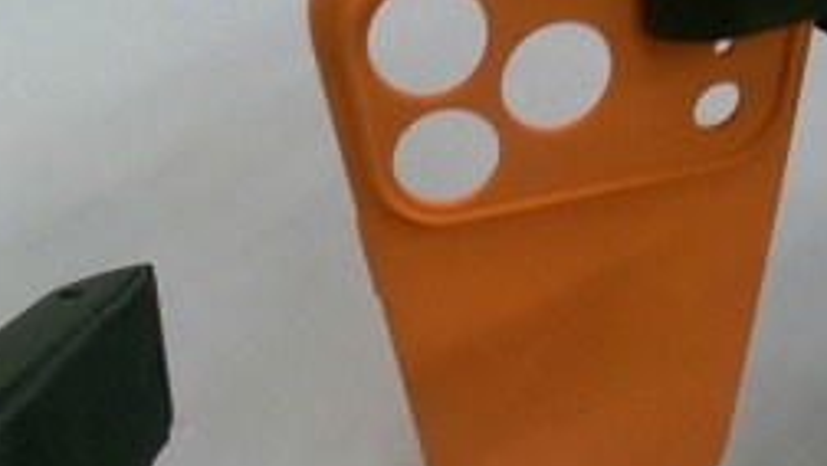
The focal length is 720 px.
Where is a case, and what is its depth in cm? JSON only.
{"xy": [569, 218], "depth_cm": 12.3}
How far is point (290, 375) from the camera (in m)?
0.221
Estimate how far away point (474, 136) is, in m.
0.299
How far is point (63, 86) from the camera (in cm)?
26.1
